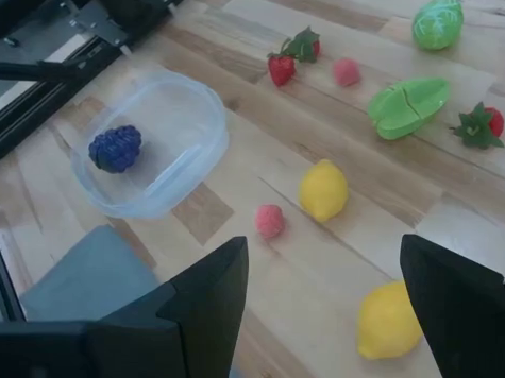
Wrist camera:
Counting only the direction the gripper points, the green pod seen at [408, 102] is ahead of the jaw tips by 22cm.
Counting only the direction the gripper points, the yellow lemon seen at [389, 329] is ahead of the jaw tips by 8cm.
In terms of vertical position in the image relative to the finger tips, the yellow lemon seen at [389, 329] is further down.
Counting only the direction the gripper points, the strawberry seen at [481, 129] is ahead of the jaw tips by 18cm.
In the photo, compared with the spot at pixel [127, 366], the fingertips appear higher.
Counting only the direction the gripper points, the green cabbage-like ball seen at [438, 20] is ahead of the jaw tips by 28cm.
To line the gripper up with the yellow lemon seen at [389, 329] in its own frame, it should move 5cm to the right and 11cm down.
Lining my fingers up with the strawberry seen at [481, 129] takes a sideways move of 14cm to the right.
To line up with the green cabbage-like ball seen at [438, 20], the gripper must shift right.
